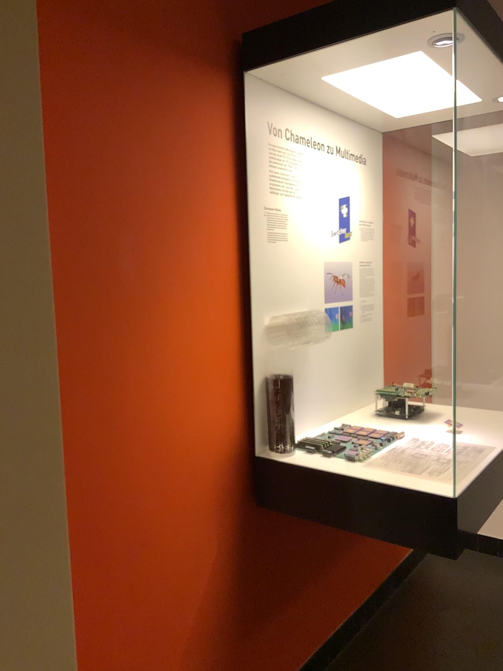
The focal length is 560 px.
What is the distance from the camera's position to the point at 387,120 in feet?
6.23

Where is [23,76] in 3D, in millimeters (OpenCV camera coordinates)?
(-378, -419, 934)

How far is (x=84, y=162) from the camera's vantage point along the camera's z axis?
3.82 ft

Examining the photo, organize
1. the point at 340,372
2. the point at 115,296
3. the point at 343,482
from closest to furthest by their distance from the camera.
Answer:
the point at 115,296, the point at 343,482, the point at 340,372

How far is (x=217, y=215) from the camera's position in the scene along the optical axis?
5.00 ft

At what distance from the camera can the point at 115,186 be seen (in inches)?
48.7

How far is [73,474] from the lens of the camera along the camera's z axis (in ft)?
3.84

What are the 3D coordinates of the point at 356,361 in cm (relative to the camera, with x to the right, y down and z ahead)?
(38, 12, 202)

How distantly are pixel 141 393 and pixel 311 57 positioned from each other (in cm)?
95

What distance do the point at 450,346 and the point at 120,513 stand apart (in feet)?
2.79

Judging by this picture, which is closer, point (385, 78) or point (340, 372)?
point (385, 78)

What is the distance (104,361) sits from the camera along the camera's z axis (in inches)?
48.5

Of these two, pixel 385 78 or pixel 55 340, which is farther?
pixel 385 78

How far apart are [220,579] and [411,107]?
61.5 inches

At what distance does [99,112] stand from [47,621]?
1001mm

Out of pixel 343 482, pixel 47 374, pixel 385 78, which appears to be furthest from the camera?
pixel 385 78

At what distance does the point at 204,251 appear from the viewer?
149 cm

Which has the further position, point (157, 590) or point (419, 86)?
point (419, 86)

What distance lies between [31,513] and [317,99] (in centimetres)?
147

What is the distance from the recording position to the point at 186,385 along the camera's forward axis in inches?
56.9

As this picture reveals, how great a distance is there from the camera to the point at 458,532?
1.38 meters

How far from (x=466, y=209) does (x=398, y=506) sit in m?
1.00

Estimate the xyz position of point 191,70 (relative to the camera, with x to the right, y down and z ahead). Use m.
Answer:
(-0.15, -0.65, 1.43)
